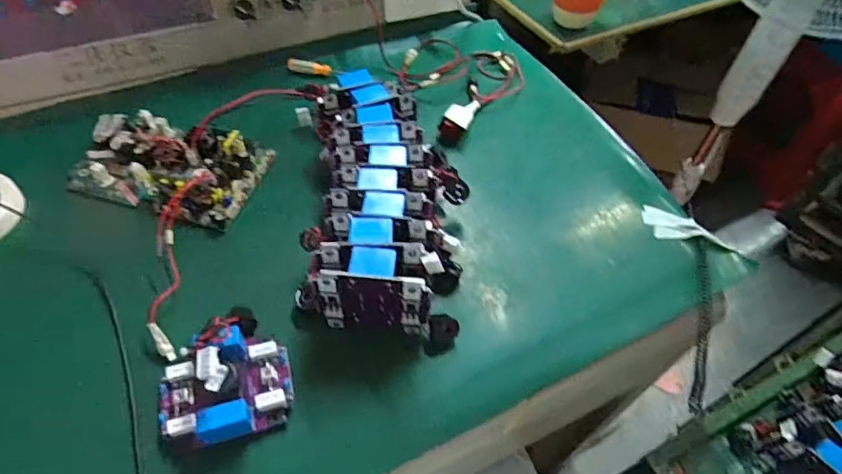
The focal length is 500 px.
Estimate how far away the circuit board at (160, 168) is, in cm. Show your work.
Edges: (93, 127), (265, 174)
Physical size ≈ 19.6 cm
Size in pixels = √((265 − 93)² + (174 − 127)²) = 178 px
Distance from the camera = focal length × physical size / size in pixels = 500 × 19.6 / 178 = 55.1 cm
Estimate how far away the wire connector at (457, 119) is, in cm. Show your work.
Edges: (475, 99), (448, 144)
Physical size ≈ 6.6 cm
Size in pixels = √((475 − 448)² + (144 − 99)²) = 52 px
Distance from the camera = focal length × physical size / size in pixels = 500 × 6.6 / 52 = 63.5 cm
